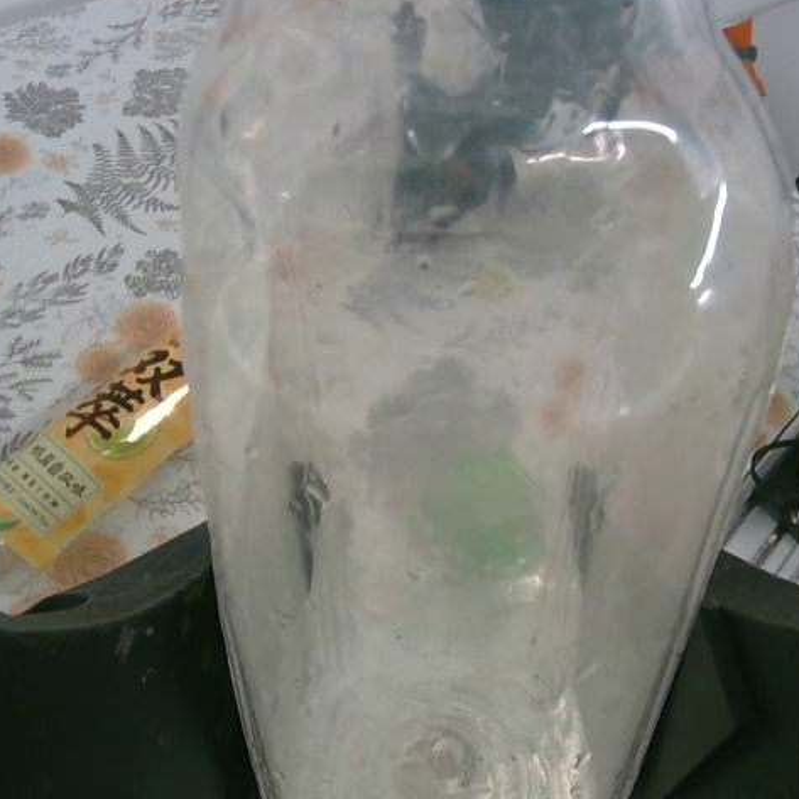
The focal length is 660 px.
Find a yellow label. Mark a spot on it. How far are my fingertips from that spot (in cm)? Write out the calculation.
Where the fingertips would meet: pixel (443, 478), depth ≈ 14.9 cm
Yellow label: pixel (103, 448), depth ≈ 37.4 cm
Forward = object depth − fingertip depth = 37.4 − 14.9 = 22.5 cm
Right of the fingertips ≈ -19.1 cm
Down from the fingertips ≈ 1.2 cm
Total distance = √(forward² + right² + down²) = √(22.5² + (-19.1)² + 1.2²) = 29.5 cm
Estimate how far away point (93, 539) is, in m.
0.407
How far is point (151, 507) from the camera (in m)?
0.423
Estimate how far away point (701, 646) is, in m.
0.070
